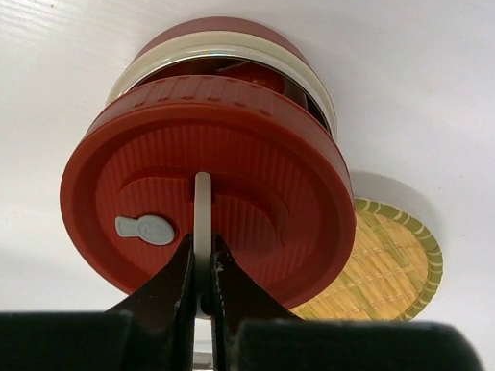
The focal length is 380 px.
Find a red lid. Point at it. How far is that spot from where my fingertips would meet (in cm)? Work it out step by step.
Where the fingertips would meet: at (201, 241), depth ≈ 14.9 cm
Red lid: at (283, 211), depth ≈ 14.0 cm
Ahead = object depth − fingertip depth = 14.0 − 14.9 = -0.9 cm
Right of the fingertips ≈ 3.0 cm
Down from the fingertips ≈ -1.2 cm
Straight-line distance = √(ahead² + right² + down²) = √((-0.9)² + 3.0² + (-1.2)²) = 3.4 cm
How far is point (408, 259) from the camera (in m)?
0.267
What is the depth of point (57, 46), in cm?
20.0
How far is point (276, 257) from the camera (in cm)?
15.3
